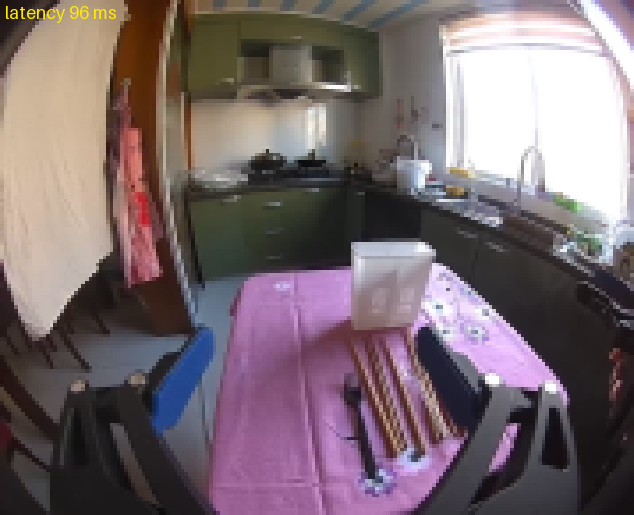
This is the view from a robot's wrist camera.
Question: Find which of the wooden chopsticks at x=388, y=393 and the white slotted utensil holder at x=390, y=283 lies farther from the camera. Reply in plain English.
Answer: Probably the white slotted utensil holder.

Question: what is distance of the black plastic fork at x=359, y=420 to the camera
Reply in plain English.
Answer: Approximately 27.1 centimetres.

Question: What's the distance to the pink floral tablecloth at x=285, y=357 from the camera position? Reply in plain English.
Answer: Close to 38.8 centimetres.

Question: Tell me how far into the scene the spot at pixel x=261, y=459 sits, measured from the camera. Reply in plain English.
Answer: Looks like 21.9 centimetres.

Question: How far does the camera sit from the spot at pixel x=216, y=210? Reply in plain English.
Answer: Its depth is about 169.6 centimetres.

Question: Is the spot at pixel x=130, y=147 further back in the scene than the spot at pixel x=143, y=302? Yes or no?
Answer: no

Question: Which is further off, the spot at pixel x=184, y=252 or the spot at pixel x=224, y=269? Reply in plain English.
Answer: The spot at pixel x=224, y=269 is more distant.

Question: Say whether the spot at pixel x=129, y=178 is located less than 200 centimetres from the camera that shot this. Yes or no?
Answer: yes

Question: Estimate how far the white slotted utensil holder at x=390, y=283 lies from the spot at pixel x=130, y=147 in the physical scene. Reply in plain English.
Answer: That's roughly 124.3 centimetres.

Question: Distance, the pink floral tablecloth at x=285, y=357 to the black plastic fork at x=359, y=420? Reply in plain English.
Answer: About 16.7 centimetres, straight-line.

